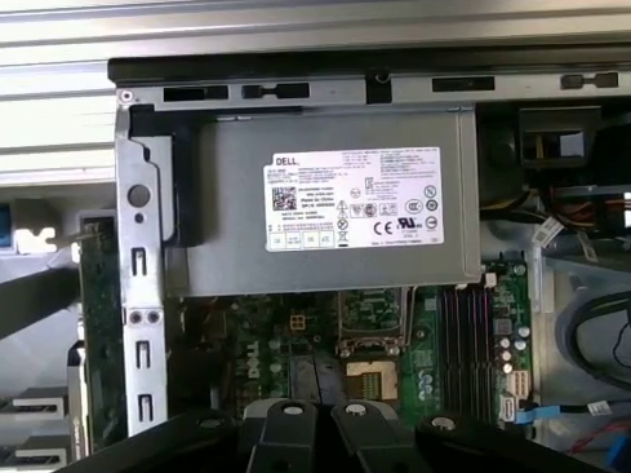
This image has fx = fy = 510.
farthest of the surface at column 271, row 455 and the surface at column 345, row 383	The surface at column 345, row 383.
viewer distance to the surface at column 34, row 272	0.358 meters.
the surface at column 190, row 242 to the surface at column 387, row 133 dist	0.097 meters.
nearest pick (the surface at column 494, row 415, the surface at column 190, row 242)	The surface at column 190, row 242.
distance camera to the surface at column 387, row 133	0.224 meters.
